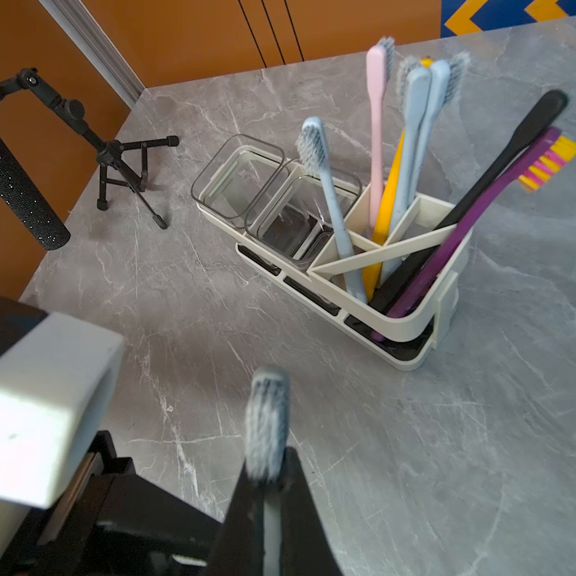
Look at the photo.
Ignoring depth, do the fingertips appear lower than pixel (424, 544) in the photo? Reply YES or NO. NO
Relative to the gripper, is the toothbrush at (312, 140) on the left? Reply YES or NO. NO
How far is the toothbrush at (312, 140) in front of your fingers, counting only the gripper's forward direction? about 10.1 cm
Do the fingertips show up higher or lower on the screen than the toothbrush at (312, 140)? lower
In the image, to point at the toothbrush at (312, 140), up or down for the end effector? up
